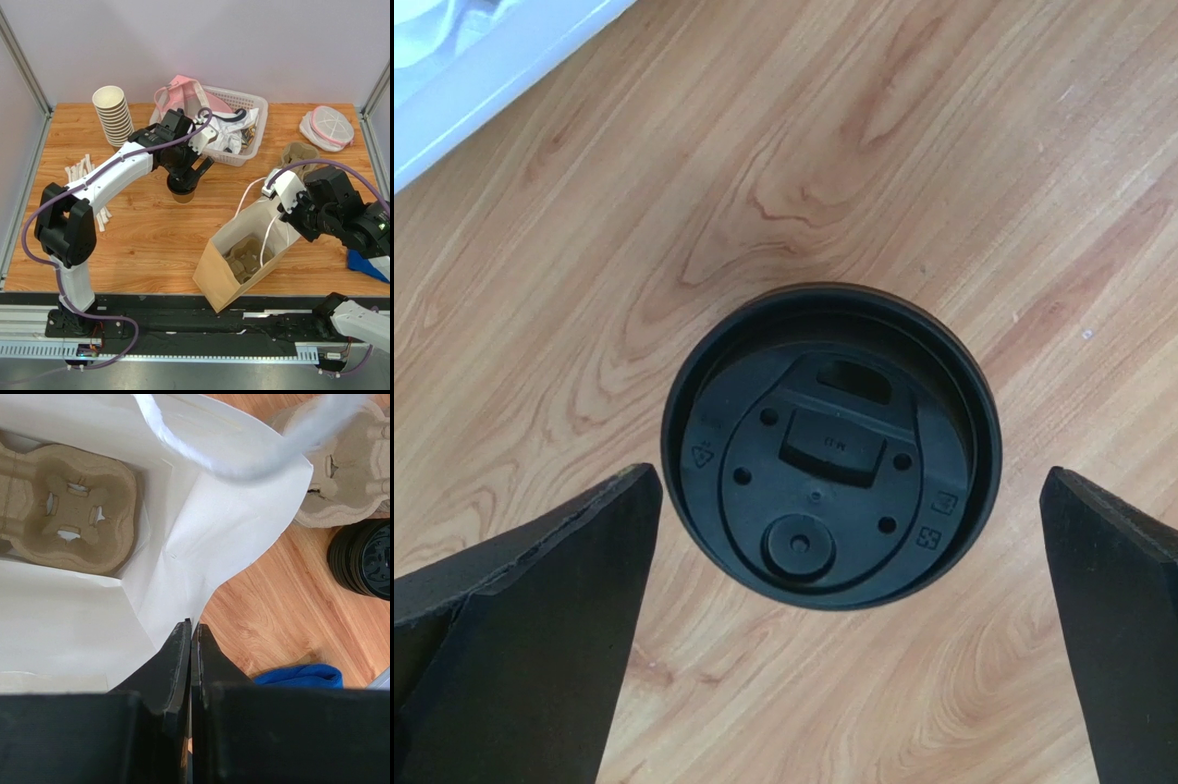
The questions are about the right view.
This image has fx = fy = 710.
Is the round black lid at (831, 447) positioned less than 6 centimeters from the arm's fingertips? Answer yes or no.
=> yes
